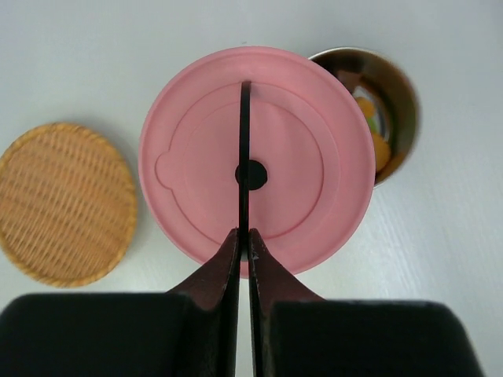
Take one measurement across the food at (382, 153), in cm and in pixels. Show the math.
Real span ≈ 2.8 cm
Endpoints: (380, 135), (384, 167)
Apparent span = √((384 − 380)² + (167 − 135)²) = 32 px
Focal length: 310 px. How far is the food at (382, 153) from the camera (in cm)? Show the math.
Depth = focal length × real span / apparent span = 310 × 2.8 / 32 = 27.1 cm
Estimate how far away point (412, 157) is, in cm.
29.7
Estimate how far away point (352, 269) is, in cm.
30.9
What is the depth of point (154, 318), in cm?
3.2
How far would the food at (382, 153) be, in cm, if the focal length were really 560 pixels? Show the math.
Depth = focal length × real span / apparent span = 560 × 2.8 / 32 = 49.0 cm
